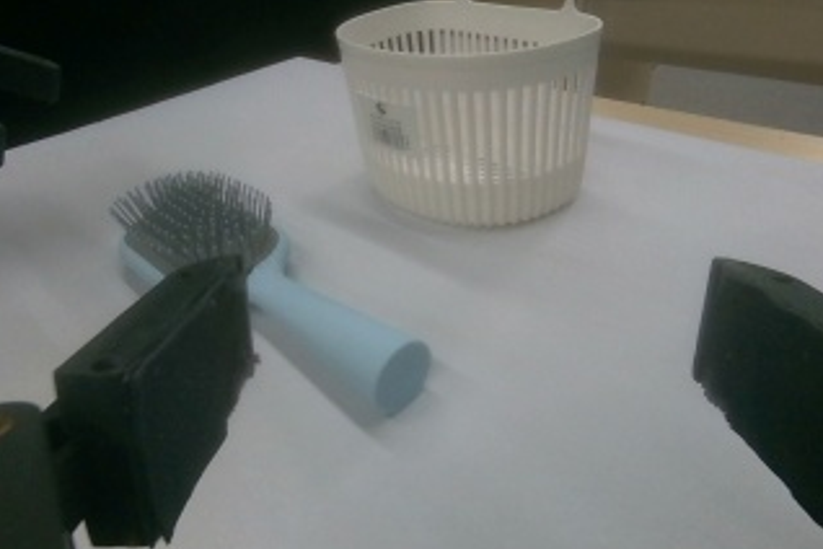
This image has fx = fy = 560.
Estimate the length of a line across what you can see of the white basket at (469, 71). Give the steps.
True span ~ 13.5 cm
Opposite edges: (355, 110), (595, 57)
Span in the image = sqrt((595 - 355)**2 + (110 - 57)**2) = 246 px
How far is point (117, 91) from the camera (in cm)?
63.7
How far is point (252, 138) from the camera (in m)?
0.467
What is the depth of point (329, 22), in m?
0.898
